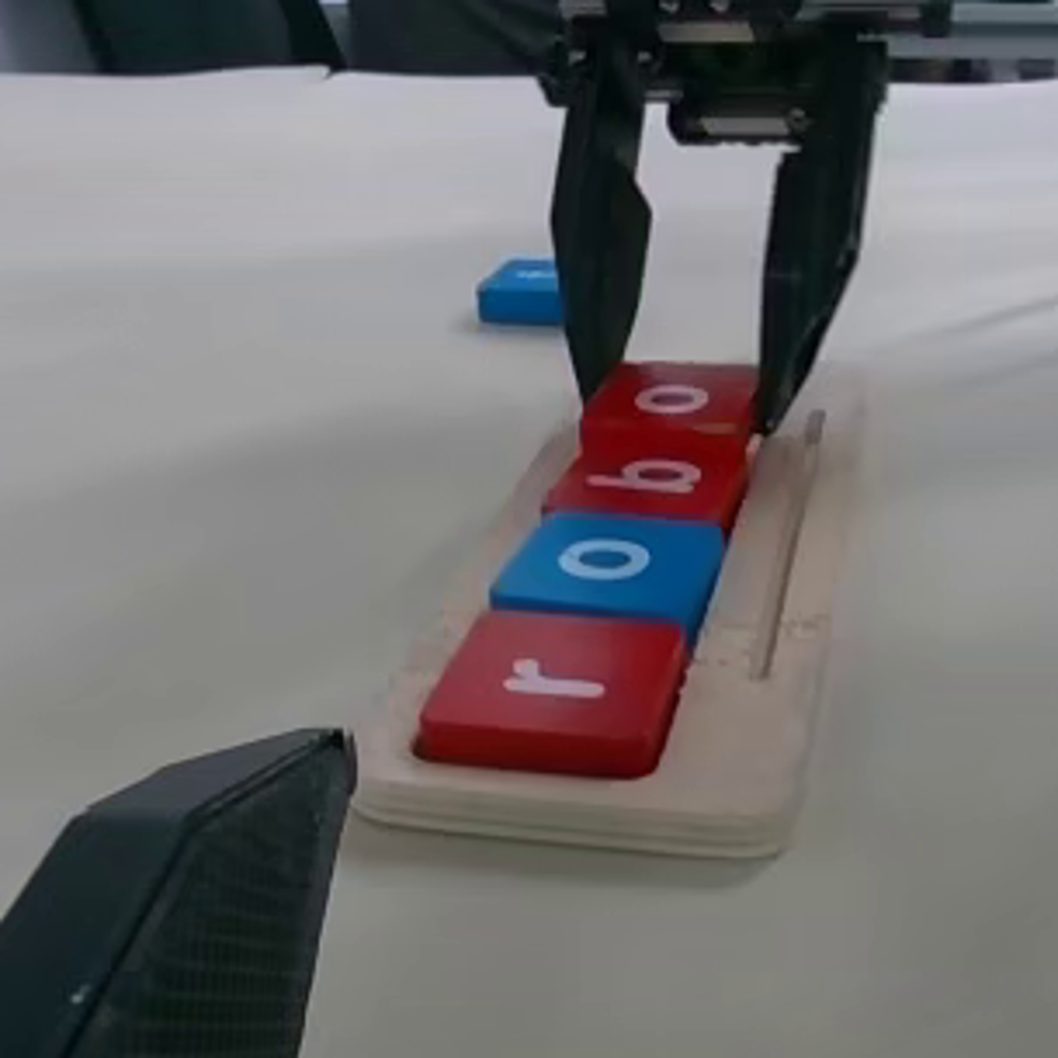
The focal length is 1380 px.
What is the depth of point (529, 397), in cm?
29.2
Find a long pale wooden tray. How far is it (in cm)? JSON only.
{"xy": [726, 796], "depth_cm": 16.7}
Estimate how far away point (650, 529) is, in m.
0.219
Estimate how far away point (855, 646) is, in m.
0.210
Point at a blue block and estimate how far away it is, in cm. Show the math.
Position in the image: (587, 563)
Opposite edges: (517, 552), (712, 584)
Size in pixels = sqrt((712 - 517)^2 + (584 - 552)^2) = 198 px
True size: about 3.1 cm
Distance from the camera = focal length * true size / size in pixels = 1380 * 3.1 / 198 = 21.6 cm
